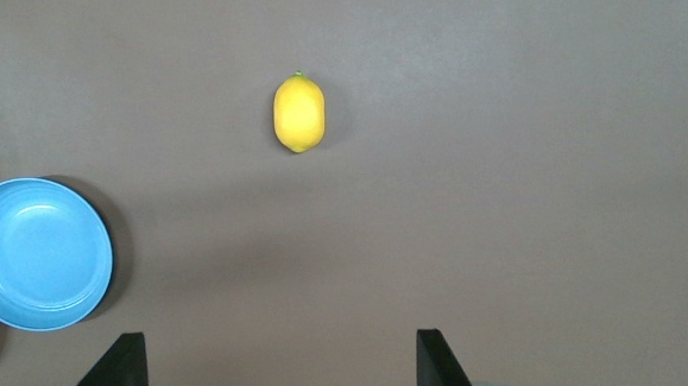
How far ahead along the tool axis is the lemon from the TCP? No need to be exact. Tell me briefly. 0.36 metres forward.
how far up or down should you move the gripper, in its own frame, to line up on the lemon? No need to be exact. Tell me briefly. Moving 0.09 metres up aligns it.
